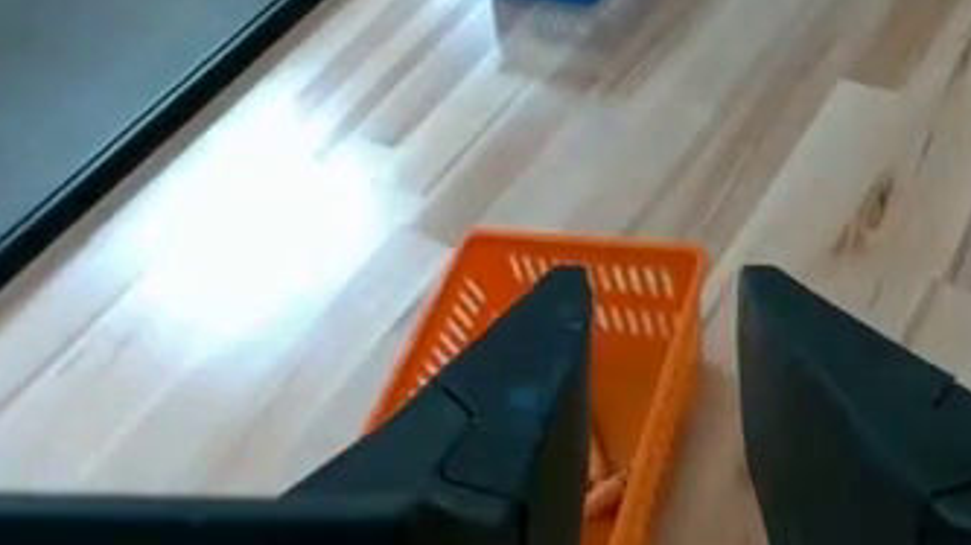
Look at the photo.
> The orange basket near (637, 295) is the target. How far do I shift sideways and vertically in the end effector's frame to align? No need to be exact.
right 1 centimeter, down 14 centimeters
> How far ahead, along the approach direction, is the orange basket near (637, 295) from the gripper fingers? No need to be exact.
25 centimeters
